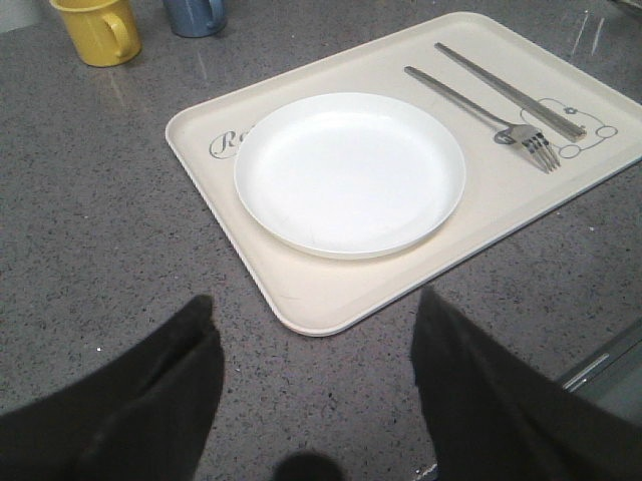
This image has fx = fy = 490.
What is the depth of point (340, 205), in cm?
38.3
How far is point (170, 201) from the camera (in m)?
0.396
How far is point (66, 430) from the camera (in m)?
0.065
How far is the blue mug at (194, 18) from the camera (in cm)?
55.9
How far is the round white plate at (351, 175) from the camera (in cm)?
38.5
